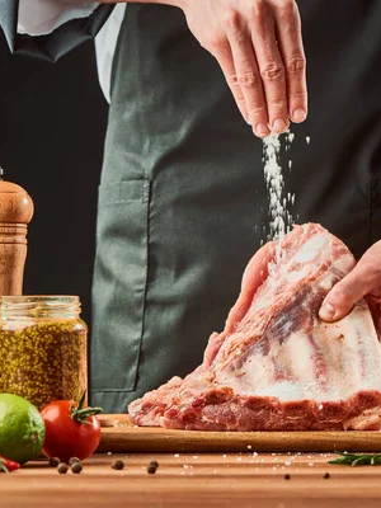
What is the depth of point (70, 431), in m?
1.485
